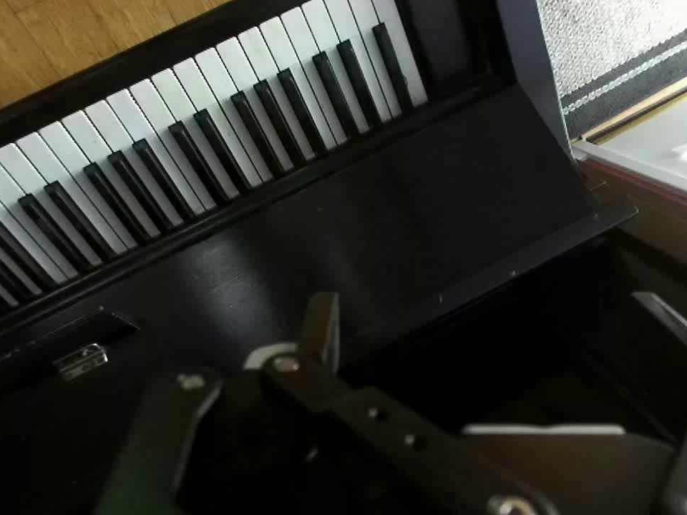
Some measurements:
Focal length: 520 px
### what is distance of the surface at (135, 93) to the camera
~0.530 meters

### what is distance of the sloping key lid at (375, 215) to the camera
~0.521 meters

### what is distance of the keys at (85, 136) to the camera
~0.538 meters

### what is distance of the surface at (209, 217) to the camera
~0.591 meters

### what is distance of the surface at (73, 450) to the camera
~0.493 meters

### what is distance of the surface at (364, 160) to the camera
~0.559 meters

